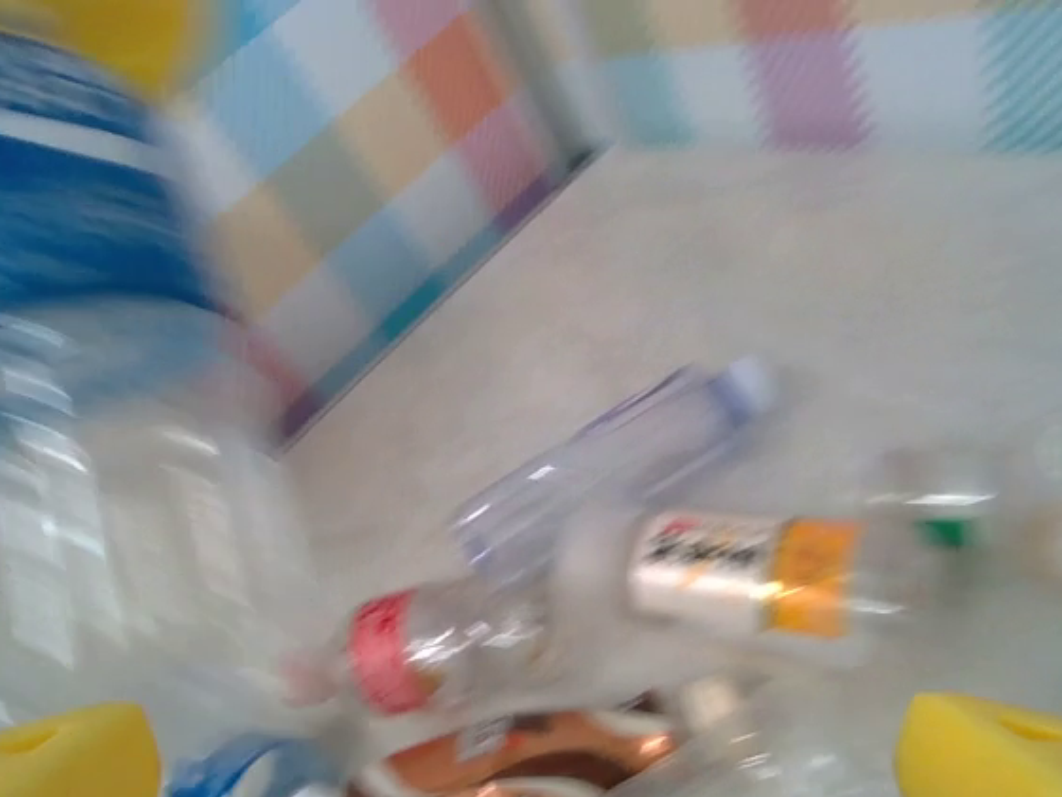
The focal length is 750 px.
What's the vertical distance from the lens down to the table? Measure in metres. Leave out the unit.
0.303
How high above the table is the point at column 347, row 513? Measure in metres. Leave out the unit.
0.000
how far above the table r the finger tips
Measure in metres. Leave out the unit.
0.223
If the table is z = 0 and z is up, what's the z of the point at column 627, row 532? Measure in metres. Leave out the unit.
0.057
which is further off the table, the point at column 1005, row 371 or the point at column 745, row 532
point at column 745, row 532
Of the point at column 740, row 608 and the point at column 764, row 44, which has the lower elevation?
point at column 740, row 608
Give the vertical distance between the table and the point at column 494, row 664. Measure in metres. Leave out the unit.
0.032
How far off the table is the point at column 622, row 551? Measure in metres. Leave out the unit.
0.055
